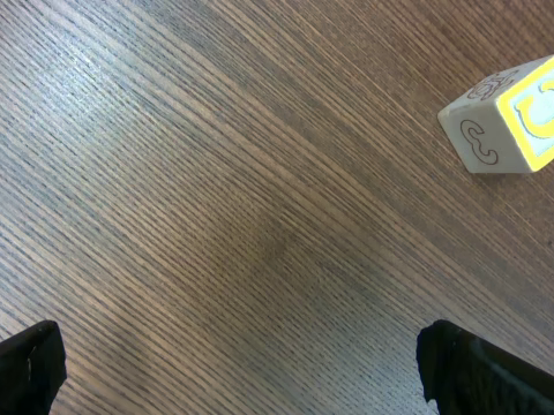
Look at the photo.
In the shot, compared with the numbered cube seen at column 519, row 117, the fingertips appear lower.
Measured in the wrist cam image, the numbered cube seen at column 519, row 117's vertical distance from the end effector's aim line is 44mm up.
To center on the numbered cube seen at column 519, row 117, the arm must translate right.
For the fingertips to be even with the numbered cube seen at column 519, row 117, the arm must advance 57mm.
